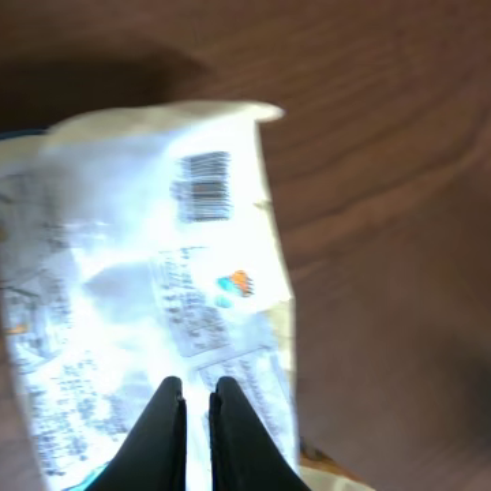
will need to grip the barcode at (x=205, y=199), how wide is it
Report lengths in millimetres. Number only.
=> 17
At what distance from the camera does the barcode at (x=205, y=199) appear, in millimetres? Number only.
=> 156
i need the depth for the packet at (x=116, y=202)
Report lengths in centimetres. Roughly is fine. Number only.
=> 15
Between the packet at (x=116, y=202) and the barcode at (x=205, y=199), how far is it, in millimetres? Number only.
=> 31
